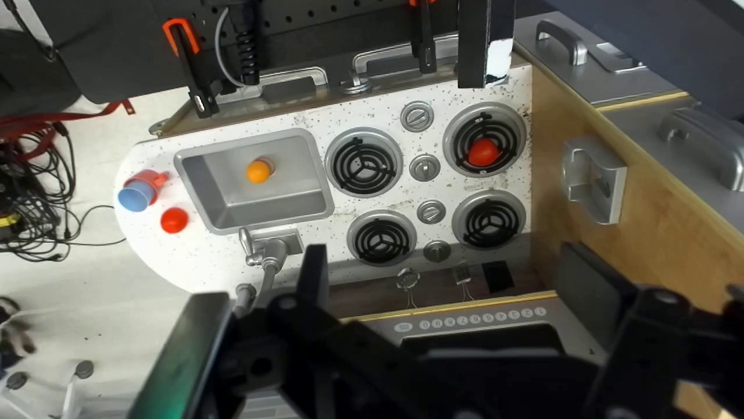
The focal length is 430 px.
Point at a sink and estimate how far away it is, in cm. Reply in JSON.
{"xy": [297, 175], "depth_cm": 81.2}
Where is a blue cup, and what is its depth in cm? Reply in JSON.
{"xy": [136, 195], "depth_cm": 69.6}
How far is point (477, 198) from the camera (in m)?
0.758
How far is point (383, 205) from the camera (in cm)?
77.1
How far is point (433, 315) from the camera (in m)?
0.577
